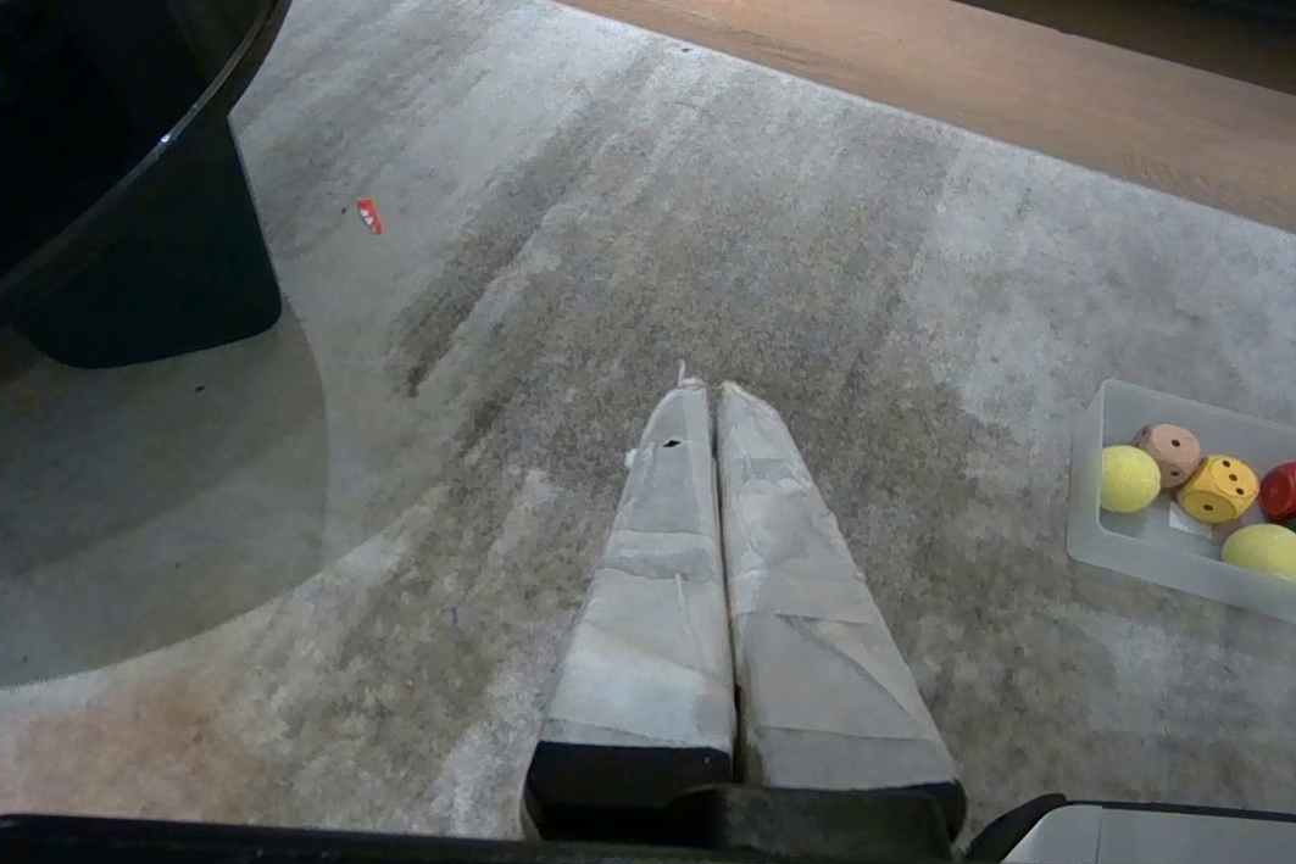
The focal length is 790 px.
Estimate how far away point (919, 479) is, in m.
0.792
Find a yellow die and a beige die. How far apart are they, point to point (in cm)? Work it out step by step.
Yellow die: at (1218, 488), depth ≈ 73.2 cm
Beige die: at (1169, 452), depth ≈ 75.0 cm
Offset in the image plane ≈ 4.8 cm
Depth offset = 75.0 - 73.2 = 1.8 cm
Distance = √(offset in the image plane² + depth offset²) = √(4.8² + 1.8²) = 5.1 cm
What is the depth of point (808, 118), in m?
1.076
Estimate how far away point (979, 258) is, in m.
0.945
